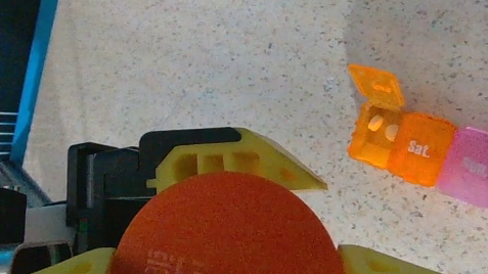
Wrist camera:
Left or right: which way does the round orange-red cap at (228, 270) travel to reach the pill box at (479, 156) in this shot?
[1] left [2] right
2
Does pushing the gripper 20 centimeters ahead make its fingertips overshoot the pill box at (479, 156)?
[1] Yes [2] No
1
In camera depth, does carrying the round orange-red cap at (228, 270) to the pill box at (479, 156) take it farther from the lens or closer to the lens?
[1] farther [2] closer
1
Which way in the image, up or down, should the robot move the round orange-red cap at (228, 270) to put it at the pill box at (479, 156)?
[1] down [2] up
2
